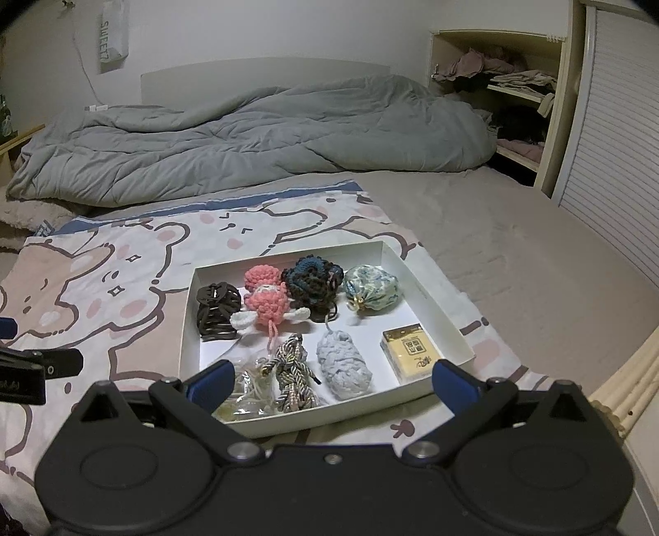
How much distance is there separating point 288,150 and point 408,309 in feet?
2.200

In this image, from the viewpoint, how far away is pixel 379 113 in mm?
1074

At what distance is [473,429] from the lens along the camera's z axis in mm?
62

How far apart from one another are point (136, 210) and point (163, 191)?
3.88 inches

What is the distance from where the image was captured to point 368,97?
1091 mm

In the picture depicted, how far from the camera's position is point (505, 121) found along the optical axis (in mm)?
1105

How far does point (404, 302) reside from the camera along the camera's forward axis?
18.23 inches

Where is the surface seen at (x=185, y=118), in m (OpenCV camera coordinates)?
(-0.581, -0.648, 0.950)

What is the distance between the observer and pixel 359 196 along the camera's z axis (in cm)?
74.2

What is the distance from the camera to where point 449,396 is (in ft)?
0.359

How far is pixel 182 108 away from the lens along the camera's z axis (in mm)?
1054

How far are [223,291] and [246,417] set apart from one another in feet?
0.620

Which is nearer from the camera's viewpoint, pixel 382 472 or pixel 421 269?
pixel 382 472

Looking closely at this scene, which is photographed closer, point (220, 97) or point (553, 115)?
point (553, 115)

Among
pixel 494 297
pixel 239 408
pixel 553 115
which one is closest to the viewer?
pixel 239 408

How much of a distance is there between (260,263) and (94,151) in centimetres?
81.6

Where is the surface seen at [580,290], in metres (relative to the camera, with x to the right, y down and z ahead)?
(0.536, 0.007, 0.517)

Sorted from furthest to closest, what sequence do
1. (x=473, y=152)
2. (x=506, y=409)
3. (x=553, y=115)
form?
(x=473, y=152) > (x=553, y=115) > (x=506, y=409)

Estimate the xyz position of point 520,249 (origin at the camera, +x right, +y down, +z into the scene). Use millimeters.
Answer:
(441, -90, 637)

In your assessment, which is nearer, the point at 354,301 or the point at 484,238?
the point at 354,301

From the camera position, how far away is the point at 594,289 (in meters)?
0.521

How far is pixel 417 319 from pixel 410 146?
2.559ft

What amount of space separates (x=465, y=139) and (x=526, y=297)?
782 mm
